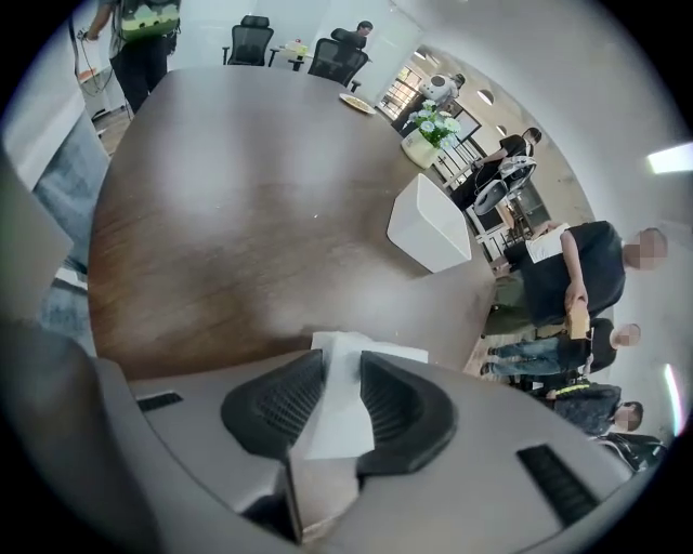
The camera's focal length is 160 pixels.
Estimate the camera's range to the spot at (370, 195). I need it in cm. 26.9
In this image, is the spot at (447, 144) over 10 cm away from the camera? Yes
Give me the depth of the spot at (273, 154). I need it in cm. 20.8
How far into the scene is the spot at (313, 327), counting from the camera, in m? 0.156
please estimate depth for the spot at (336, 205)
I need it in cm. 22.5
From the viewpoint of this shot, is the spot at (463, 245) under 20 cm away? No
